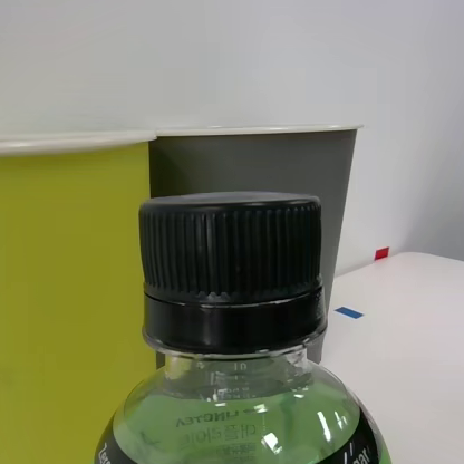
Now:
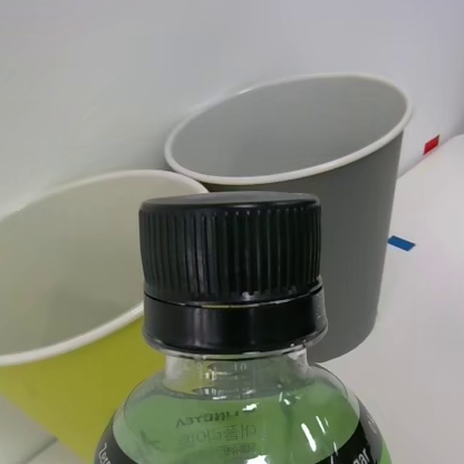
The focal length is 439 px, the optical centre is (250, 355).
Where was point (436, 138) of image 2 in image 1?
[386, 249]
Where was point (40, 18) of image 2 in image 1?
out of view
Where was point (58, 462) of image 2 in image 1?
out of view
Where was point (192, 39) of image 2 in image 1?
[172, 66]
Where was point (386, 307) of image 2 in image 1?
[330, 356]
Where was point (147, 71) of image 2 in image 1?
[124, 73]
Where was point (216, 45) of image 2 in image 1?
[194, 80]
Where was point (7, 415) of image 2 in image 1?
out of view
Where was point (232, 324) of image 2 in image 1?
moved
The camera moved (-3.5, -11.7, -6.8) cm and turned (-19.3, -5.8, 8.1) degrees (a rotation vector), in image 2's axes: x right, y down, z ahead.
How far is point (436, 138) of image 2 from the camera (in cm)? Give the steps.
Same point in image 1: (386, 249)
Lens distortion: small
Without the rotation = (386, 249) rotated by (19.3, 5.8, -8.1) degrees = (433, 36)
Shift in y = 36 - 138 = -102 px
Pixels from centre = 36 - 355 = -319 px
Depth = (focal length * move down - pixels from centre * move ahead) / shift = (439 * (-11.7) - (-319) * (-6.8)) / (-102) = (-5136.3 - 2169.2) / (-102) = -7305.5 / (-102) = 71.6 cm
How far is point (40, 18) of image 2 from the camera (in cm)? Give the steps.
Same point in image 1: out of view, so can't triangulate
Depth by eye ≈ 30.8 cm
